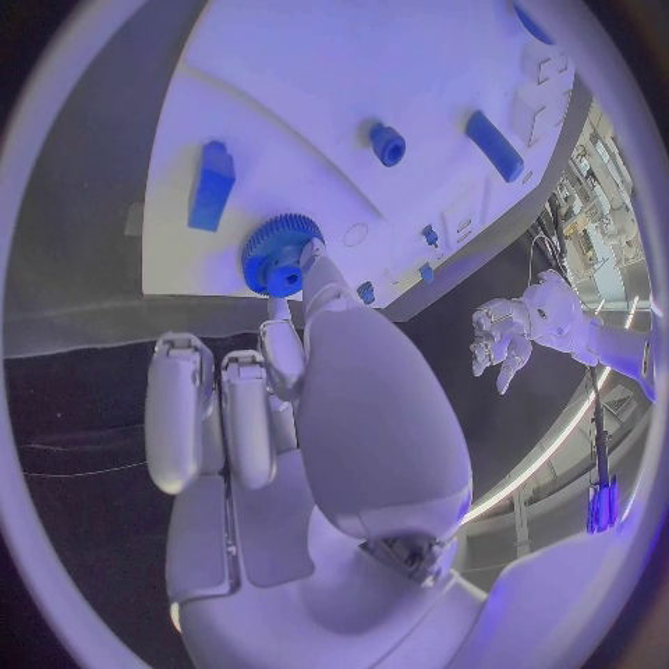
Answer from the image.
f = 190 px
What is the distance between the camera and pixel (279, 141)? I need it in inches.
About 2.6 in.
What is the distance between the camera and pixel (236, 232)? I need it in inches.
About 3.9 in.
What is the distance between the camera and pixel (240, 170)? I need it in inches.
About 2.7 in.
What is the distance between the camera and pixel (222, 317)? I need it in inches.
About 6.5 in.
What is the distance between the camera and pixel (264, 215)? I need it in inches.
About 3.8 in.
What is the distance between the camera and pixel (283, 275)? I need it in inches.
About 4.6 in.
